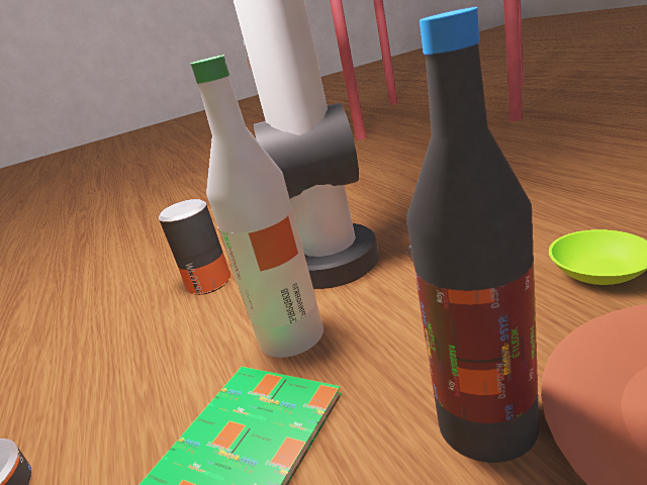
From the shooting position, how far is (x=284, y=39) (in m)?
0.521

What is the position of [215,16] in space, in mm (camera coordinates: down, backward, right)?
(-1104, -2351, -526)

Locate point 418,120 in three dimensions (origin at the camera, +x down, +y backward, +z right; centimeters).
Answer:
(-33.0, -130.5, 25.6)

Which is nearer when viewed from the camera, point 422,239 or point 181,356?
point 422,239

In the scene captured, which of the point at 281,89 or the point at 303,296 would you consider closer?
the point at 303,296

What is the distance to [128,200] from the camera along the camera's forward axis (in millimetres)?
1214

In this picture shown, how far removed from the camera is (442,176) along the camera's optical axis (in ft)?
0.908

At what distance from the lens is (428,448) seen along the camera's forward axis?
37.4 cm

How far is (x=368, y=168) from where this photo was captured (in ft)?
3.376

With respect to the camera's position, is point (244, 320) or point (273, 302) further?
point (244, 320)

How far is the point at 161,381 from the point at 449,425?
316 millimetres

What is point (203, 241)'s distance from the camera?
649 mm

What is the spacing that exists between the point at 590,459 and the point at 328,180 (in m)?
0.383

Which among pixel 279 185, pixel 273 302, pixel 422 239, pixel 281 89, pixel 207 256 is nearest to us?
pixel 422 239

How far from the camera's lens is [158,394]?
50.3 centimetres

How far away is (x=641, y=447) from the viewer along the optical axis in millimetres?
333

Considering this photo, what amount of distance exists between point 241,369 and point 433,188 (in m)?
0.308

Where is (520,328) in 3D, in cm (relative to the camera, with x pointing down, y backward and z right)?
(5.5, -30.4, 12.4)

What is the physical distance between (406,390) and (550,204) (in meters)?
0.411

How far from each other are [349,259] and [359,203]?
26.9 centimetres

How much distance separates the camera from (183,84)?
94.04 inches

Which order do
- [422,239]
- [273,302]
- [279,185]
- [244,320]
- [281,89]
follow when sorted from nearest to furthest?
[422,239] < [279,185] < [273,302] < [281,89] < [244,320]

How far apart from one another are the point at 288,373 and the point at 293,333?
1.58 inches
